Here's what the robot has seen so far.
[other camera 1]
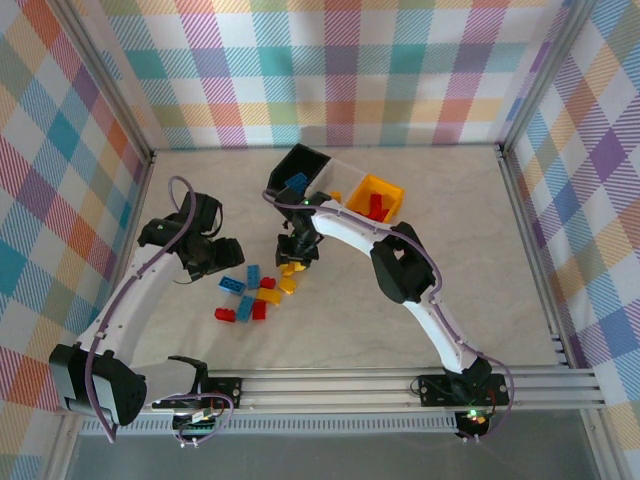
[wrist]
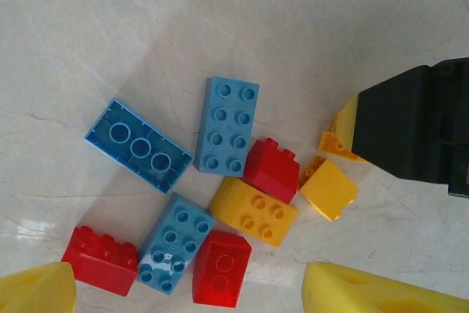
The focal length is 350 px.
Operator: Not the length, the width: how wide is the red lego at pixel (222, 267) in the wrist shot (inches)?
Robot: 1.4
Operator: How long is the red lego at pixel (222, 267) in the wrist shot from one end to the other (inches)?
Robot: 2.0
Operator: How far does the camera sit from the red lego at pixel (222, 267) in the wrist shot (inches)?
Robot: 9.5
